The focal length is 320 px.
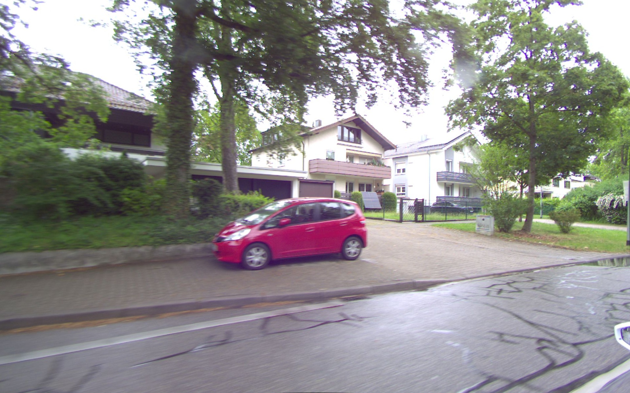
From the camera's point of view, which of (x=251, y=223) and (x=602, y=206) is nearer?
(x=251, y=223)

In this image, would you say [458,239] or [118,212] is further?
[458,239]

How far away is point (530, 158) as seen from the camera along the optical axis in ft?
49.8

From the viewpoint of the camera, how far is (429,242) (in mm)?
11177

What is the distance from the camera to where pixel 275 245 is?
7186 mm

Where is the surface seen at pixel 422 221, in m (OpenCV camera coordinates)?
(5.99, 1.24, 18.50)

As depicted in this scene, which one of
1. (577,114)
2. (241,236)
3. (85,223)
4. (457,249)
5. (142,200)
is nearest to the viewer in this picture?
(241,236)

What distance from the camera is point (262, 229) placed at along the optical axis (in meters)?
7.04

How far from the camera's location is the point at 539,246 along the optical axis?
11733 mm

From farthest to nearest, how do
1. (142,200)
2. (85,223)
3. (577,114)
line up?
(577,114) → (142,200) → (85,223)

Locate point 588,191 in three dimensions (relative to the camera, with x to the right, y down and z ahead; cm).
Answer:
(2333, -60, 2776)

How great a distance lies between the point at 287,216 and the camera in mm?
8967

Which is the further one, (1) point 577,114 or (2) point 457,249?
(1) point 577,114

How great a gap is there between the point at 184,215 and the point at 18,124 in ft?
23.7

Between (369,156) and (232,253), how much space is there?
31517mm

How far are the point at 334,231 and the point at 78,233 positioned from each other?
5744mm

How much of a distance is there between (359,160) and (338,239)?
28.6 meters

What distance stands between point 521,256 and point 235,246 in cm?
809

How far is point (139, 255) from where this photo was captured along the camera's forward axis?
7.68 m

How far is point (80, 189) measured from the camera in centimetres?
889

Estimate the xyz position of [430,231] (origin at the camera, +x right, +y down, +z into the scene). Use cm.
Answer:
(494, 139, 1412)

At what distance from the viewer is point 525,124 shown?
15.8 meters

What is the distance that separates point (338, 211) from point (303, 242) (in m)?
1.74
